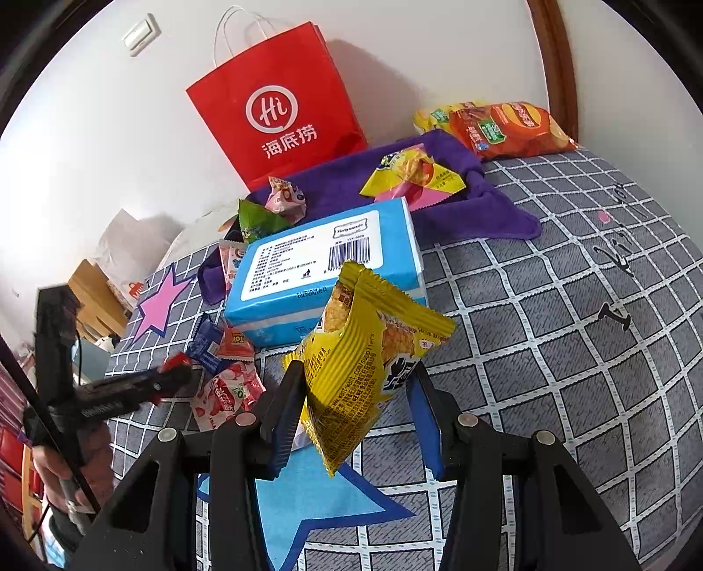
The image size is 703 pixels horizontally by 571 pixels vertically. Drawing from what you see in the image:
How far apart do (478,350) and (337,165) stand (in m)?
0.34

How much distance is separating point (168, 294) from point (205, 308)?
14.9 cm

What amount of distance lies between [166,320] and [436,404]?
40.0 centimetres

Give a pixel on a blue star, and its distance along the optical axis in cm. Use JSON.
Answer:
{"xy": [308, 505], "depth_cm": 13.0}

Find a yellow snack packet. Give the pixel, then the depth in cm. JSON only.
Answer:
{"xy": [365, 360], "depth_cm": 9.4}

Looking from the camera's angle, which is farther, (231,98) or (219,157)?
(219,157)

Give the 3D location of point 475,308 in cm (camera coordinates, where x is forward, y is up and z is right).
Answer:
(18.7, -0.7, 8.8)

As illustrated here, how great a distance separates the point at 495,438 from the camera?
6.5 cm

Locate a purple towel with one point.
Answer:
(462, 193)

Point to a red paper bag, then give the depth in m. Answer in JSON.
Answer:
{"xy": [281, 118], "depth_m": 0.341}

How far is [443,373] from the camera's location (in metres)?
0.17

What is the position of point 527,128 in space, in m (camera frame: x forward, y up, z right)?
(0.272, 0.245, 0.246)

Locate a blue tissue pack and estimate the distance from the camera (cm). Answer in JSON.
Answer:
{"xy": [325, 267], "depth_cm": 18.3}

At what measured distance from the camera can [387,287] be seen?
9.4cm

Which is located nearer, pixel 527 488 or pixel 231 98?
pixel 527 488

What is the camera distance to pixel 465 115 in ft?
1.00

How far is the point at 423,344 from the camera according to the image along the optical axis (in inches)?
4.04

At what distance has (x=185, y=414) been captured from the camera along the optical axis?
0.21 meters

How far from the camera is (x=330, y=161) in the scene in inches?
15.06

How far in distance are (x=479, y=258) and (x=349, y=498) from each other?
0.21 metres

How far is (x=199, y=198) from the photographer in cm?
54.3

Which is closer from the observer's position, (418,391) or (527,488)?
(527,488)
